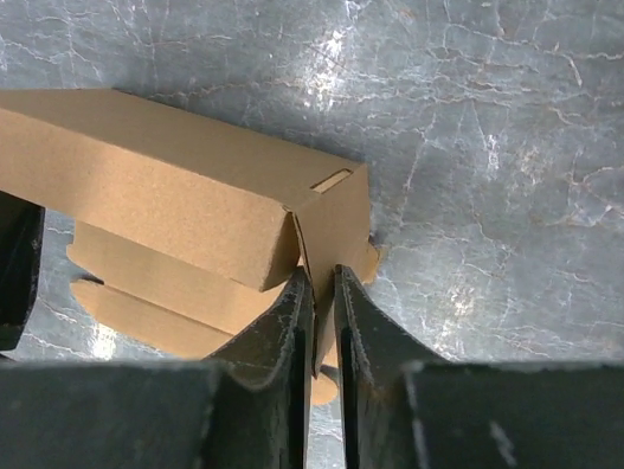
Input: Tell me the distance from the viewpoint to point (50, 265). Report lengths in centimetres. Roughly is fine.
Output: 27 cm
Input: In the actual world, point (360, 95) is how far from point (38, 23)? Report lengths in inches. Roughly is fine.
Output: 6 in
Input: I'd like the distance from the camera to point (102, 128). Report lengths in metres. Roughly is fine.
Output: 0.15 m
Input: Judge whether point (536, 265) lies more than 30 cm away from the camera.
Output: No
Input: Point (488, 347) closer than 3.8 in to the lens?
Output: No
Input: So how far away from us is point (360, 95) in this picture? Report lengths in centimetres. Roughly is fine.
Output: 19 cm
